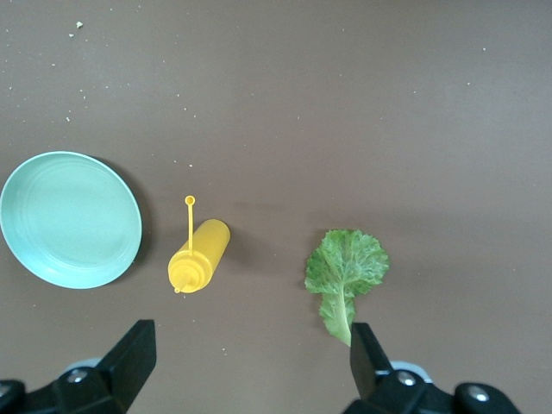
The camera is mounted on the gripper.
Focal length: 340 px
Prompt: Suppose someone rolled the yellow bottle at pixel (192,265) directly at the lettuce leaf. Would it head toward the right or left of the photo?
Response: right

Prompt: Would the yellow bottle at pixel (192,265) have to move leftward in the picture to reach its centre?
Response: no

